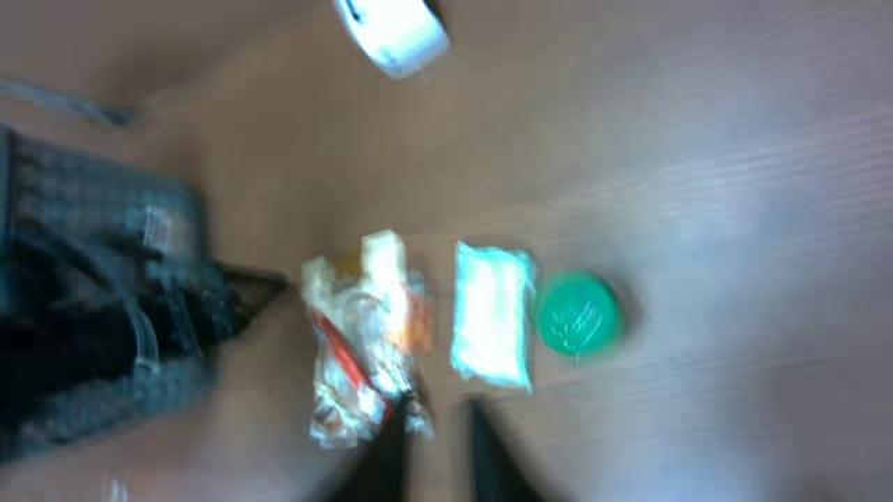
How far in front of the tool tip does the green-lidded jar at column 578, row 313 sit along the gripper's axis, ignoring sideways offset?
22.5 centimetres from the fingertips.
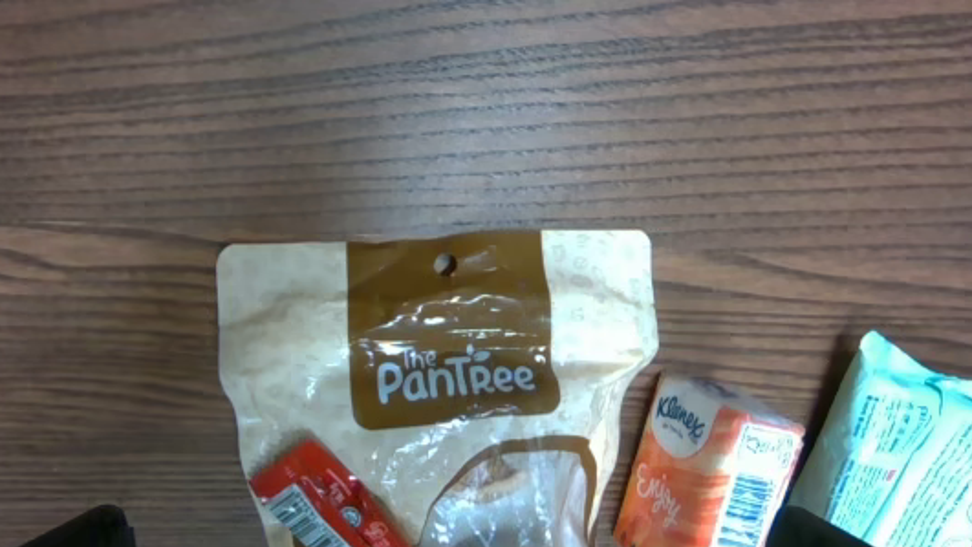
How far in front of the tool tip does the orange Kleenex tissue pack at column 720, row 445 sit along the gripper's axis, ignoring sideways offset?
8.4 centimetres from the fingertips.
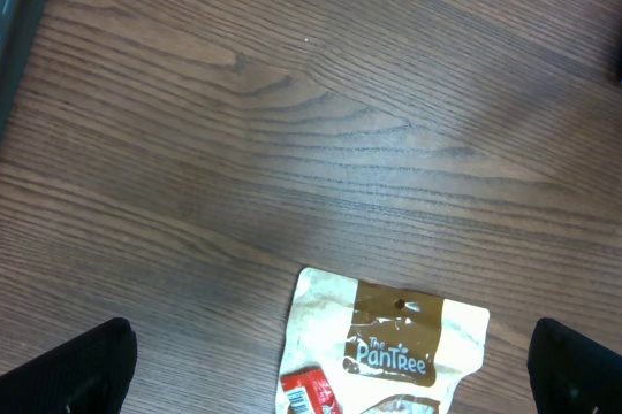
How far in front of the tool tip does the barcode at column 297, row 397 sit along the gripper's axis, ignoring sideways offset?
10.7 centimetres from the fingertips.
